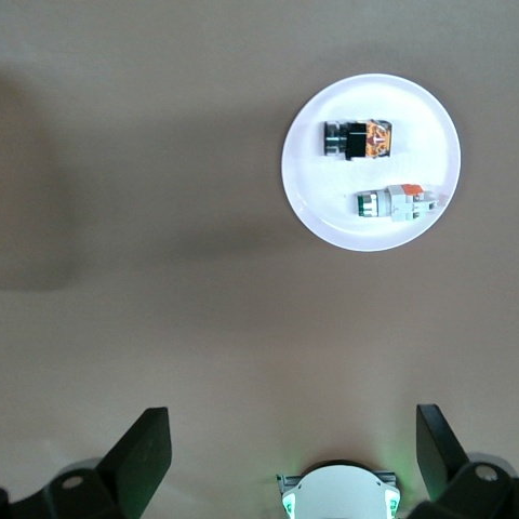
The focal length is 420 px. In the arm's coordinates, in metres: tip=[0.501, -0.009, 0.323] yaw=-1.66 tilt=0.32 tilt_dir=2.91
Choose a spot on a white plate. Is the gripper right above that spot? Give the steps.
White plate: pixel (323, 184)
Going straight down, the gripper lands at: (320, 190)
Error right in the image ≈ 0.002 m
Error up in the image ≈ 0.006 m
Image right, in the arm's axes = (cos(yaw), sin(yaw)) = (cos(-1.66), sin(-1.66)) = (-0.089, -0.996)
Image up, in the arm's axes = (-sin(yaw), cos(yaw)) = (0.996, -0.089)
Move = error right × image right + error up × image up = 0.002 × (-0.089, -0.996) + 0.006 × (0.996, -0.089) = (0.006, -0.003) m
New position = tip + move = (0.501, -0.009) + (0.006, -0.003) = (0.507, -0.012) m
Length of the move = √(0.006² + (-0.003)²) = 0.007 m
Lined up (within 0.02 m)? 0.007 < 0.02, so yes
